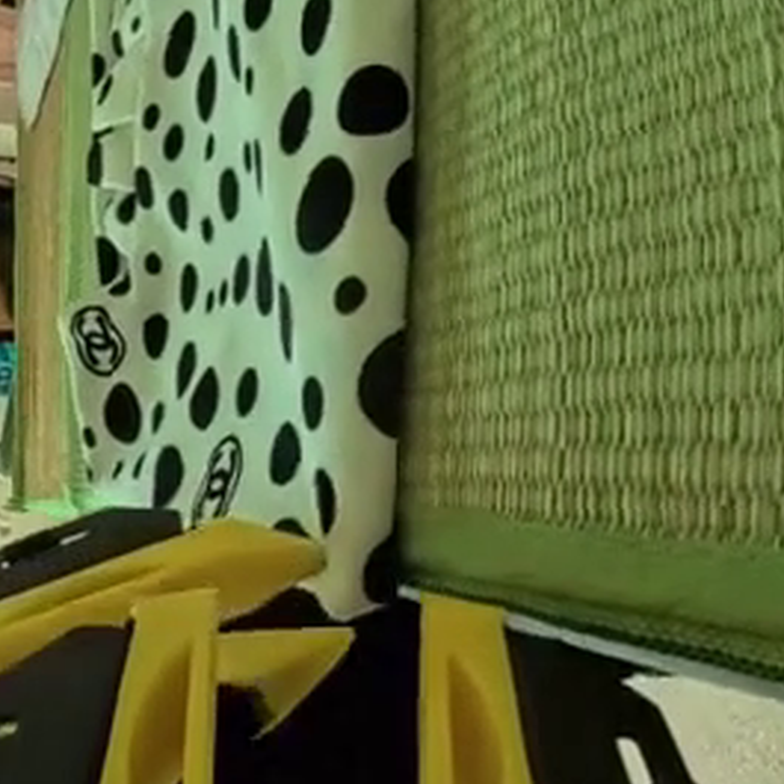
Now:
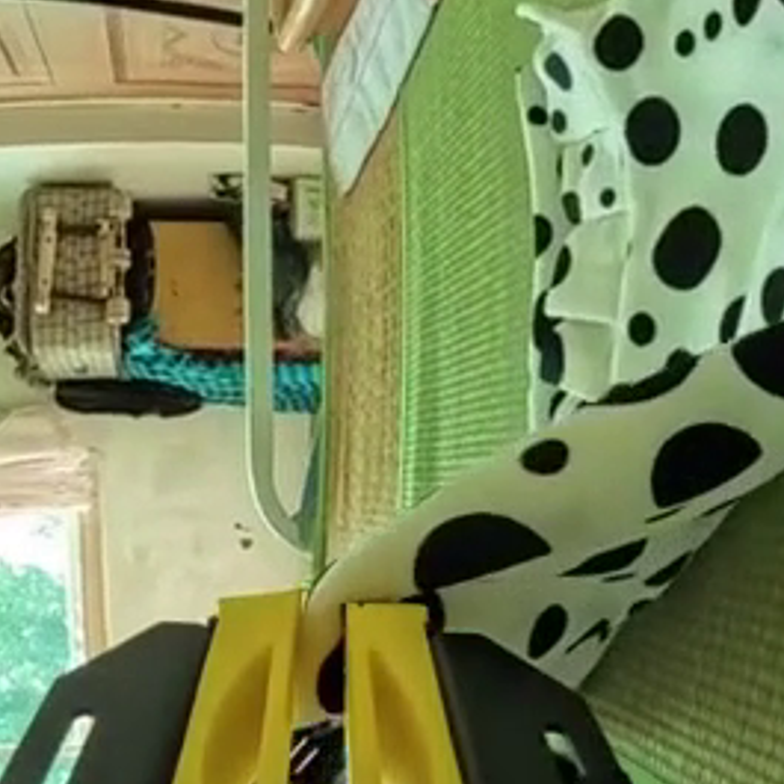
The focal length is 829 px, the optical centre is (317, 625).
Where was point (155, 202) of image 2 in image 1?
out of view
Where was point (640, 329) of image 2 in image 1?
[150, 118]
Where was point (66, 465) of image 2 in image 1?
out of view
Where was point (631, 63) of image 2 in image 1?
out of view
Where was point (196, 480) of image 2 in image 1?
out of view
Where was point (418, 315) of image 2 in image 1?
[63, 206]
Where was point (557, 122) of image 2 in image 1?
out of view
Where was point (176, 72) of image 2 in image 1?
out of view
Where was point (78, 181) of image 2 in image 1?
out of view
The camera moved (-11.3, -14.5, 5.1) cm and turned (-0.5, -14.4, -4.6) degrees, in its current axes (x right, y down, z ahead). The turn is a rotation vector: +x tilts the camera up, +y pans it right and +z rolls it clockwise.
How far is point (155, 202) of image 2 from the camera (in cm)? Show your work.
Same point in image 1: out of view, so can't triangulate
Estimated depth ≈ 250.7 cm
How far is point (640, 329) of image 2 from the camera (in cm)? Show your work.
Same point in image 1: (150, 118)
Lens distortion: too large to triangulate
Estimated depth ≈ 35.5 cm
